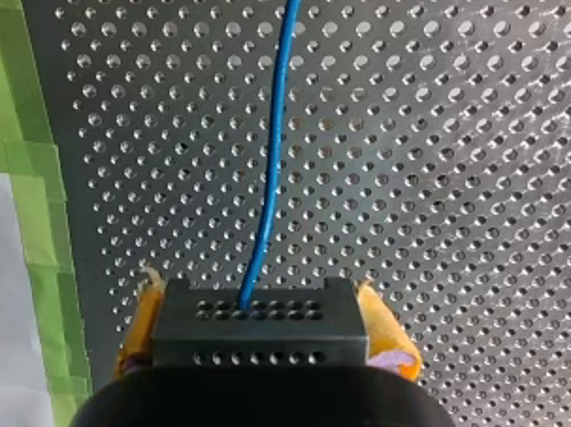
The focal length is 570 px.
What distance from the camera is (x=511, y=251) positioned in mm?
422

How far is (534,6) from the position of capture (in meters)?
0.342

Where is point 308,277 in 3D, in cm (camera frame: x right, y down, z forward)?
(1.8, 5.0, 44.6)

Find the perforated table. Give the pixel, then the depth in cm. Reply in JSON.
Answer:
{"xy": [505, 175], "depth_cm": 39.4}

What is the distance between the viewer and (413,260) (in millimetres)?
432

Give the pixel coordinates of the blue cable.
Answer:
(274, 147)

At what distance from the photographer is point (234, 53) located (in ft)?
1.190

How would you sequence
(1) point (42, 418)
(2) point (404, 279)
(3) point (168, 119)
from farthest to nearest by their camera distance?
(1) point (42, 418) > (2) point (404, 279) > (3) point (168, 119)

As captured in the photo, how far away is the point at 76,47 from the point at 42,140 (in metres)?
0.075

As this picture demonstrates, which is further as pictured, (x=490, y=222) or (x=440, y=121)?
(x=490, y=222)

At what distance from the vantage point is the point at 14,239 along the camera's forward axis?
0.446m

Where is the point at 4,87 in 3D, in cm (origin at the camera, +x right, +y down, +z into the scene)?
(-19.3, -8.7, 38.2)

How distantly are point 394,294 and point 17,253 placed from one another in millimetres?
307

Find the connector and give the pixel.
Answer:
(261, 339)

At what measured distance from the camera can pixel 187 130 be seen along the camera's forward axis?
1.280 feet

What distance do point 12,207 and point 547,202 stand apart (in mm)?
392

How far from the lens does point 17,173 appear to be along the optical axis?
0.415 metres

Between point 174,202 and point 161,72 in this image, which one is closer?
point 161,72

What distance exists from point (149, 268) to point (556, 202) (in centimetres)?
30.1

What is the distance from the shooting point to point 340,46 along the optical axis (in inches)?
14.09
